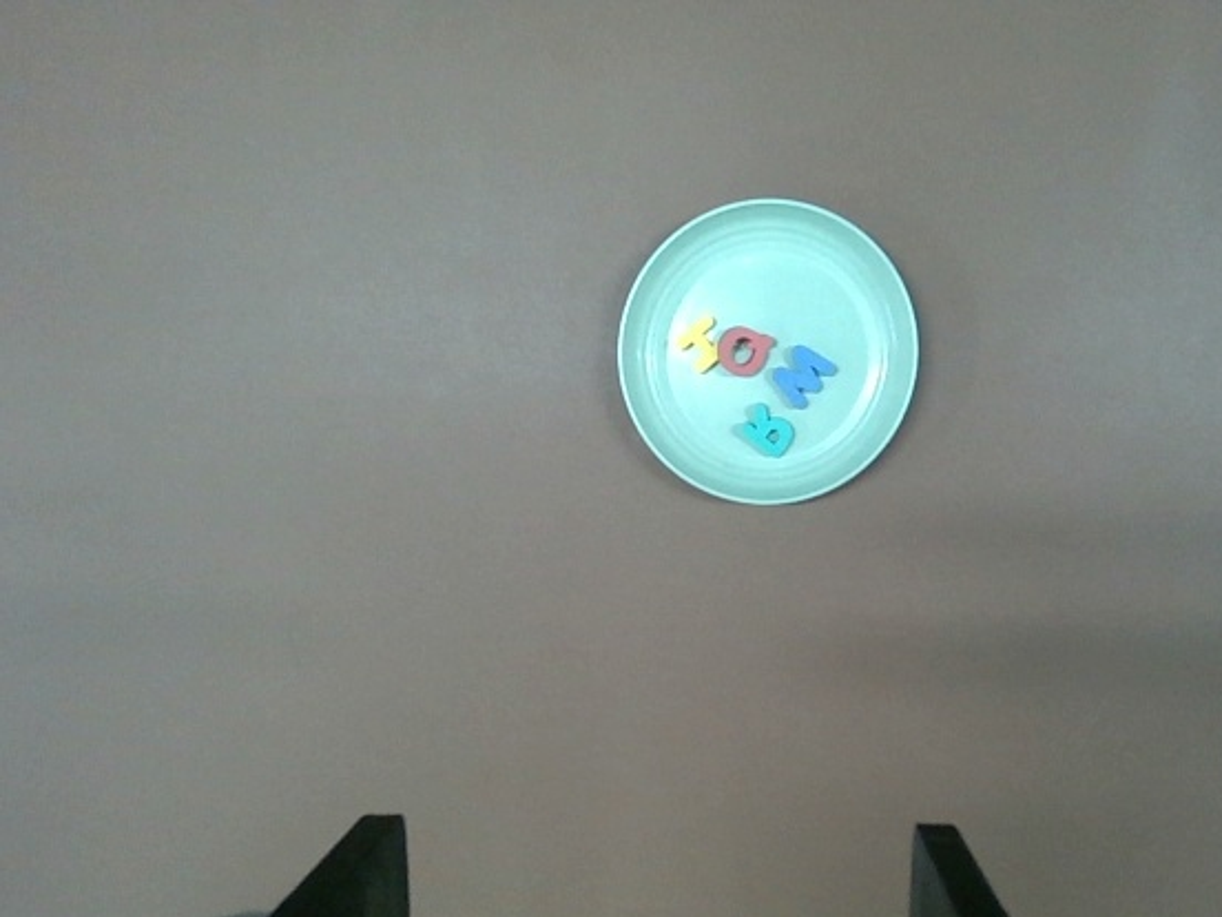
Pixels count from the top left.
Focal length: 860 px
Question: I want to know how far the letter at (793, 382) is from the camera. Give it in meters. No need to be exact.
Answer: 0.59 m

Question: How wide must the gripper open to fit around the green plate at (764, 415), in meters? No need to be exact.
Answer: 0.20 m

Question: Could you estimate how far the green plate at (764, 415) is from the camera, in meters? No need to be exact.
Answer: 0.59 m

